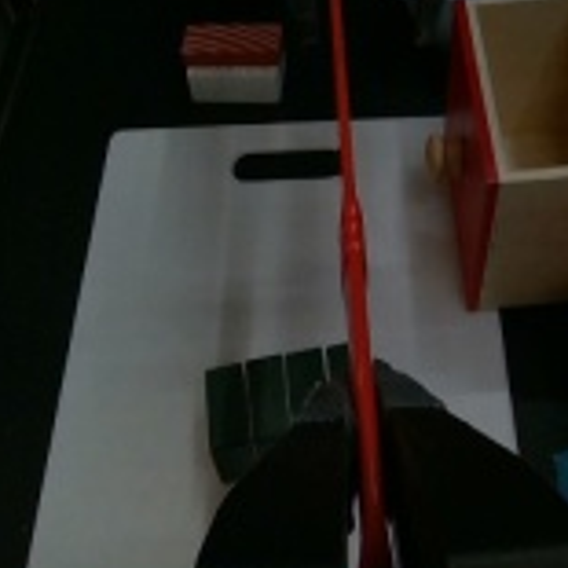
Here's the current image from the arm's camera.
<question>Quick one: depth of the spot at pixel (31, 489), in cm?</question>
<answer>Maybe 34 cm.</answer>
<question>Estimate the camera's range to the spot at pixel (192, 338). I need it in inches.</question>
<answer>15 in from the camera.</answer>
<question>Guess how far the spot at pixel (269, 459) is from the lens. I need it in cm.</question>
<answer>Somewhere near 10 cm.</answer>
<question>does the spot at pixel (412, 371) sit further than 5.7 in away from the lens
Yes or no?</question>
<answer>yes</answer>
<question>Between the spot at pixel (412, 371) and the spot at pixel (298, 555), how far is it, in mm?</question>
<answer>They're about 283 mm apart.</answer>
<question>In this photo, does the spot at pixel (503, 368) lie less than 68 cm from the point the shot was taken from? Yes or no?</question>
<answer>yes</answer>
